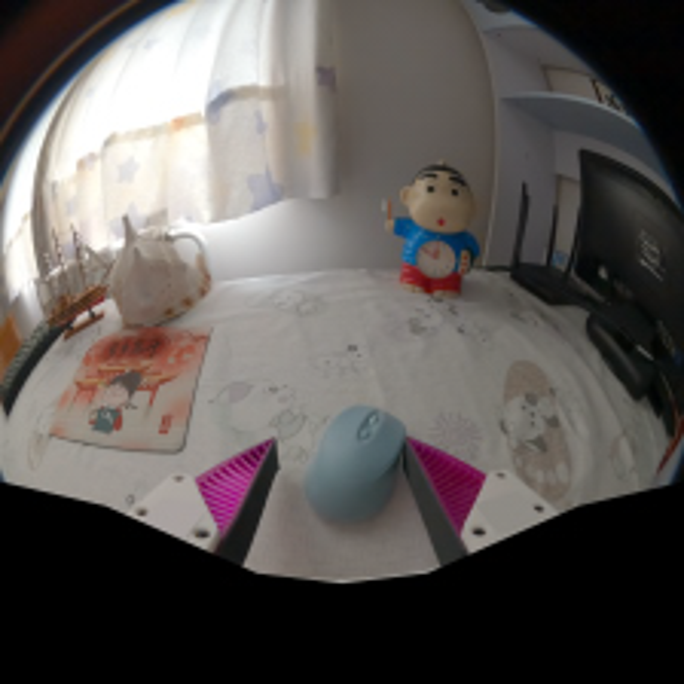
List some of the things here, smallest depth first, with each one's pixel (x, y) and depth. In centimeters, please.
- white teapot-shaped cover: [148, 285]; 31.5 cm
- cartoon boy figurine clock: [441, 248]; 37.7 cm
- black wireless router: [548, 282]; 43.7 cm

